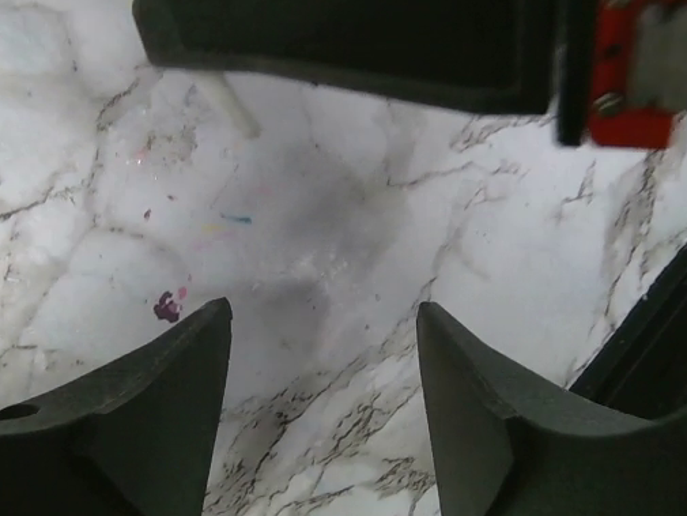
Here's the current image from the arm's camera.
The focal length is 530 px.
pixel (279, 119) distance from lens ... 18 cm.
depth diff pixel (559, 283) - pixel (290, 458) ... 4 cm.
pixel (165, 158) z distance from camera ... 17 cm.
pixel (230, 52) distance to camera ... 9 cm.
